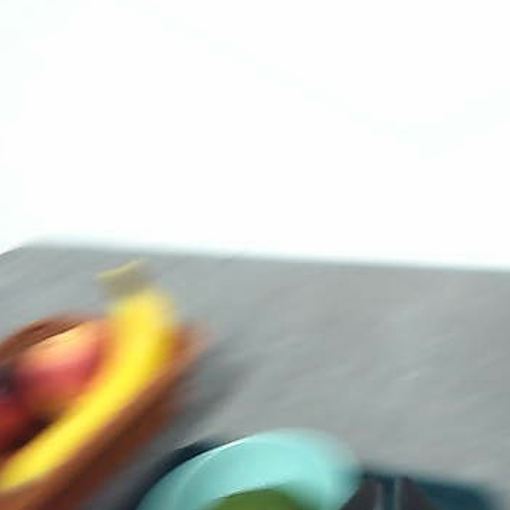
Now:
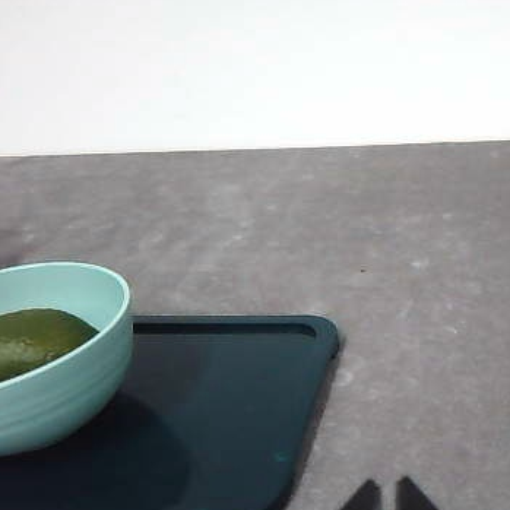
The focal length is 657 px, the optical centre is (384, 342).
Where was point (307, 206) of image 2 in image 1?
[471, 345]
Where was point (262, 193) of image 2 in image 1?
[431, 324]
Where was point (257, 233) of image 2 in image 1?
[429, 373]
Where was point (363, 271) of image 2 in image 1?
out of view
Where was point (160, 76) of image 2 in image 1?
[349, 205]
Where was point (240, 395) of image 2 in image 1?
out of view
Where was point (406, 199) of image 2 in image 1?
out of view
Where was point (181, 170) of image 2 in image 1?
[361, 287]
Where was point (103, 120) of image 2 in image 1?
[297, 235]
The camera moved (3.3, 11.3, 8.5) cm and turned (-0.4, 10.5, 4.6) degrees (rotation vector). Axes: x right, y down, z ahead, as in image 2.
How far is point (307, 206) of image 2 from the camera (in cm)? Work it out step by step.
Match in image 1: (471, 345)
Lens distortion: small
With the camera's turn undone = (471, 345) rotated by (0.4, -10.5, -4.6) degrees = (350, 338)
Shift in y = 338 − 206 = 132 px
Pixels from centre = 338 − 342 = -4 px
Depth = (focal length × move down − pixels from centre × move ahead) ÷ shift = (657 × 11.3 − (-4) × 8.5) ÷ 132 = (7424.1 − (-34)) ÷ 132 = 7458.1 ÷ 132 = 56.5 cm
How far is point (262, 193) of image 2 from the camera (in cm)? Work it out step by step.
Match in image 1: (431, 324)
Lens distortion: small
With the camera's turn undone = (431, 324) rotated by (0.4, -10.5, -4.6) degrees = (309, 320)
Shift in y = 320 − 193 = 127 px
Pixels from centre = 320 − 342 = -22 px
Depth = (focal length × move down − pixels from centre × move ahead) ÷ shift = (657 × 11.3 − (-22) × 8.5) ÷ 127 = (7424.1 − (-187)) ÷ 127 = 7611.1 ÷ 127 = 59.9 cm
